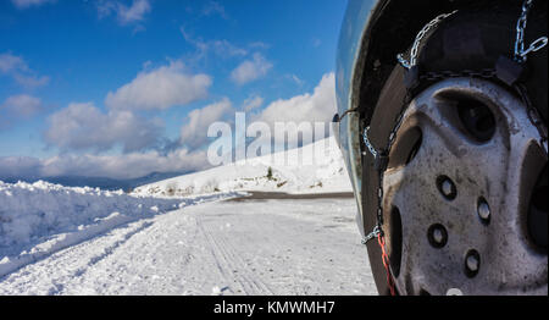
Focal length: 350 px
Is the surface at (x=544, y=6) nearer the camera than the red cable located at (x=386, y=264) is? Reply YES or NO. YES
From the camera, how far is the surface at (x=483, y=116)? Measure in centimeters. around 53.3cm
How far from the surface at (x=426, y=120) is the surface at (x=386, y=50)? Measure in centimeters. around 19.4cm
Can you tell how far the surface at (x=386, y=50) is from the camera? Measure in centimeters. around 69.6cm
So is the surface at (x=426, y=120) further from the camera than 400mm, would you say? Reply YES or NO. YES
